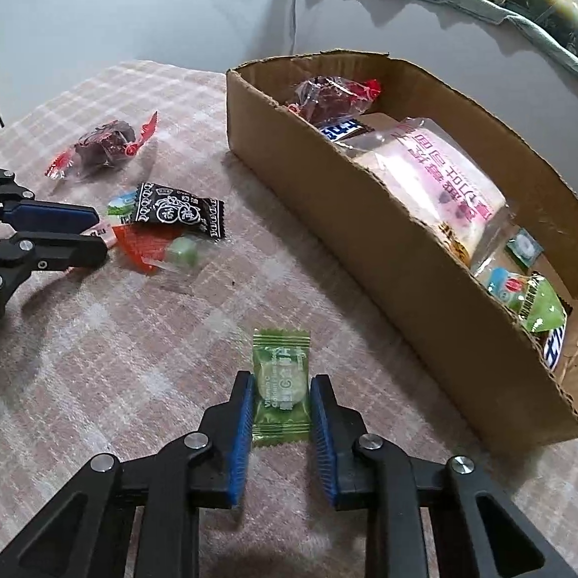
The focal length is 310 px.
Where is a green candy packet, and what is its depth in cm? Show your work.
Location: (281, 352)
Opposite edges: (281, 329), (281, 442)
Size in pixels = 442 − 329 = 113 px
Actual size ≈ 4.8 cm
Depth = focal length × actual size ÷ size in pixels = 310 × 4.8 ÷ 113 = 13.2 cm
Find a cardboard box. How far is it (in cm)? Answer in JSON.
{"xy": [470, 341], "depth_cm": 9.7}
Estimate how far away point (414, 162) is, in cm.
13.9
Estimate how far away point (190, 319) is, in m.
0.14
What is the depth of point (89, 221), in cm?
15.1
